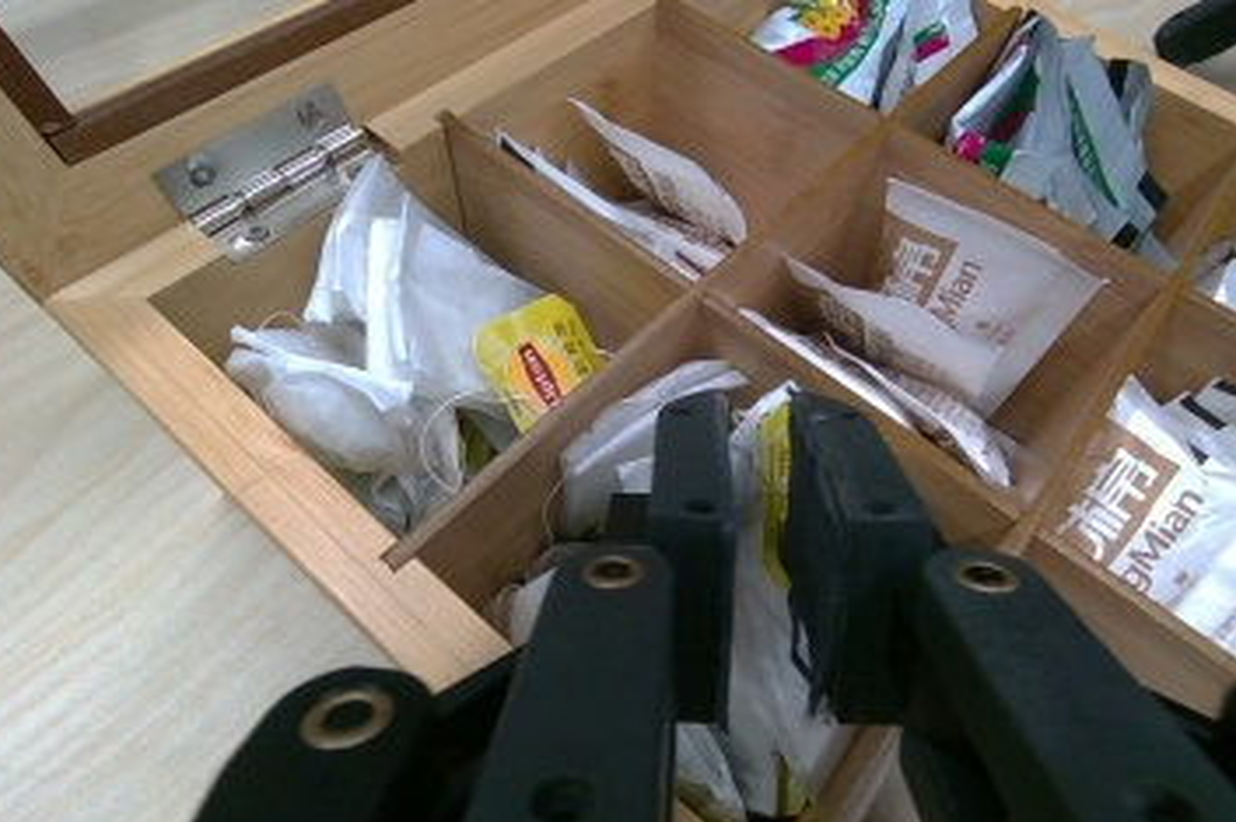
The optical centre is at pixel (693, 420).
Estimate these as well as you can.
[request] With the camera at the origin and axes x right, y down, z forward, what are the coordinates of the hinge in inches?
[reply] (-3.3, -1.9, 5.8)
